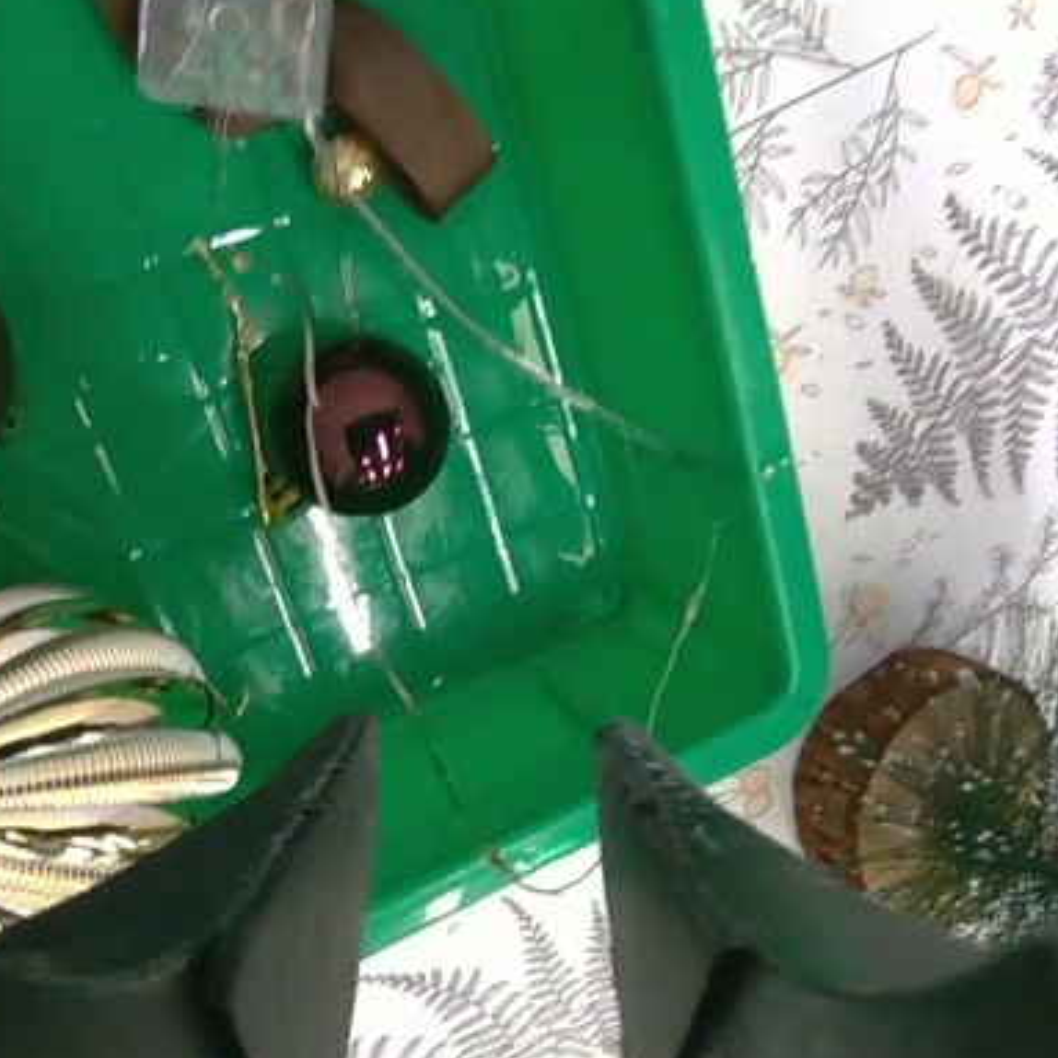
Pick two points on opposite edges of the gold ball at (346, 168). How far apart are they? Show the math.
Real size ≈ 1.3 cm
Edge pixels: (346, 133), (346, 203)
Apparent size = 203 - 133 = 70 px
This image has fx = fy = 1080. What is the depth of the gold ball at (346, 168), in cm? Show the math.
Distance from the camera = focal length × real size / apparent size = 1080 × 1.3 / 70 = 20.1 cm
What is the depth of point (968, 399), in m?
0.31
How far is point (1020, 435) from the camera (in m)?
0.32
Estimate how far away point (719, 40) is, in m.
0.25
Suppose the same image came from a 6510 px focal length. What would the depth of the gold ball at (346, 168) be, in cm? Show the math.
Distance from the camera = focal length × real size / apparent size = 6510 × 1.3 / 70 = 120.9 cm
